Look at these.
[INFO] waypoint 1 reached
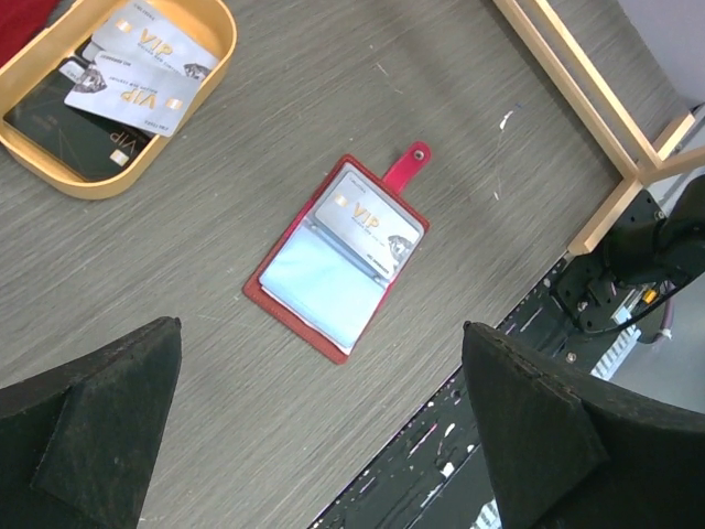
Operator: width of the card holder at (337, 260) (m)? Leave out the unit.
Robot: 0.099
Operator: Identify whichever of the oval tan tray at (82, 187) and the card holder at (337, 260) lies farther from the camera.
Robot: card holder
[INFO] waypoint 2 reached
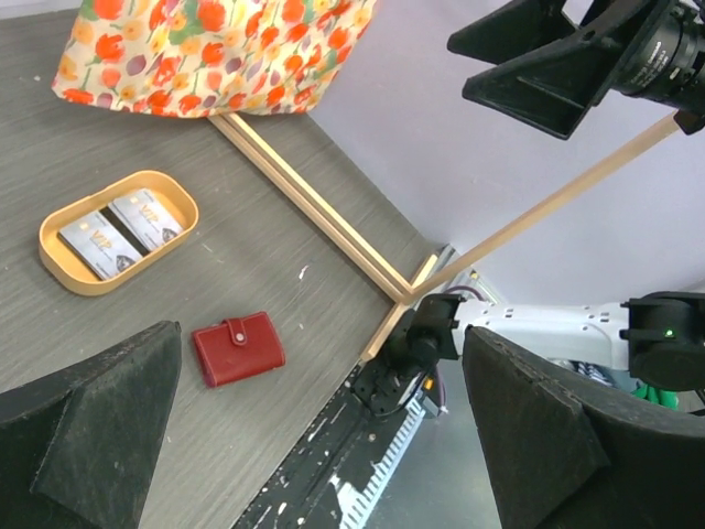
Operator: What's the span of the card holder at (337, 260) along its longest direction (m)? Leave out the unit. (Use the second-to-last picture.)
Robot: 0.201
